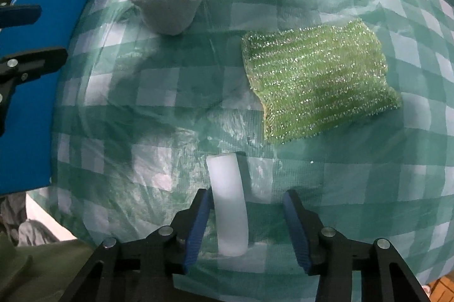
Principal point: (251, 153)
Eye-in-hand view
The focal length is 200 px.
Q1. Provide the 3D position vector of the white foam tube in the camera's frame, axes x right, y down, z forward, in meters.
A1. -0.008, 0.053, 0.119

